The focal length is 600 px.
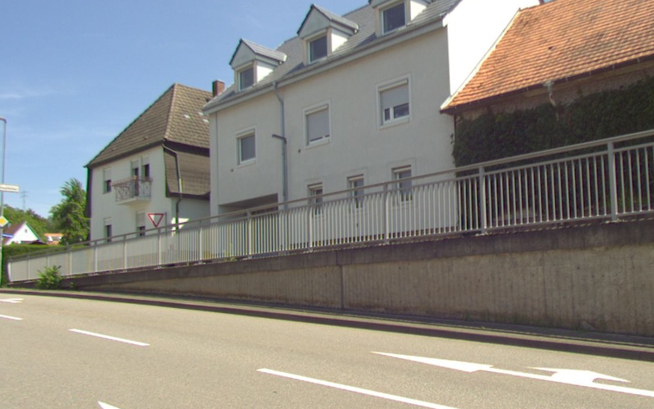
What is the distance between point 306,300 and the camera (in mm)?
14061

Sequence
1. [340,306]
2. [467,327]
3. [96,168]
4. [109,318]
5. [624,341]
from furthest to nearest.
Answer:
[96,168] → [109,318] → [340,306] → [467,327] → [624,341]

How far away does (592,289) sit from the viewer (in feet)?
29.3

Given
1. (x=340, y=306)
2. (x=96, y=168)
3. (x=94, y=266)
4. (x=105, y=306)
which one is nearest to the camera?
(x=340, y=306)

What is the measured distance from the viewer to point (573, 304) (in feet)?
30.0

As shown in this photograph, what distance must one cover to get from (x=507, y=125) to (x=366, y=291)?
775 cm

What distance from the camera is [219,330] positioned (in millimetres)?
11763

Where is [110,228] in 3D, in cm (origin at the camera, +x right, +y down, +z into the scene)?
(-1240, 144, 3673)

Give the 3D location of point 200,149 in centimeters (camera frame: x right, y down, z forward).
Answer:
(-657, -276, 3310)

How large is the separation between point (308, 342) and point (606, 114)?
34.4ft

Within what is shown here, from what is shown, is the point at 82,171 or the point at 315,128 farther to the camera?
the point at 82,171

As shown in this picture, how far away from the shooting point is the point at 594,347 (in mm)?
7785

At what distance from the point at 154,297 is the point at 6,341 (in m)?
8.64

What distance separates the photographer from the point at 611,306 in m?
8.68

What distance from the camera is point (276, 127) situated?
2568cm

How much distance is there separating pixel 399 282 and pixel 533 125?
7572 millimetres

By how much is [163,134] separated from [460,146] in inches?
747

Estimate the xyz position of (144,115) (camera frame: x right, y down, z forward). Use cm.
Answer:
(-1063, -504, 3761)

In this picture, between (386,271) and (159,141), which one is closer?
(386,271)

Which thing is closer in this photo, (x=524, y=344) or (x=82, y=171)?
(x=524, y=344)

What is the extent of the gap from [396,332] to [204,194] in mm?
23371

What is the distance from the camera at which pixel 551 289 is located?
31.1 ft

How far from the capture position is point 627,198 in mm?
14973
